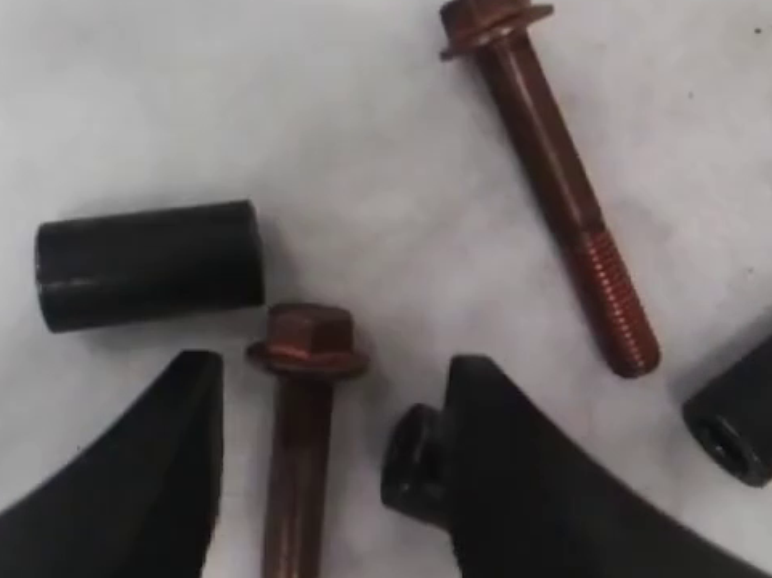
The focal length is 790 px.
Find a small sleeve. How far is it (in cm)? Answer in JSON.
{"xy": [413, 466], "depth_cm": 13.3}
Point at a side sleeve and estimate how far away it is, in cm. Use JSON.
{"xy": [146, 265], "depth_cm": 12.5}
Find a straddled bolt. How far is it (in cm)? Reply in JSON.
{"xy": [299, 458], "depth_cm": 13.3}
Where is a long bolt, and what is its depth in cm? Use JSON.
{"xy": [549, 170], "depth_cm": 14.0}
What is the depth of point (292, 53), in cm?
14.4
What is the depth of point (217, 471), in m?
0.11
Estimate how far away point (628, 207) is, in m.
0.15
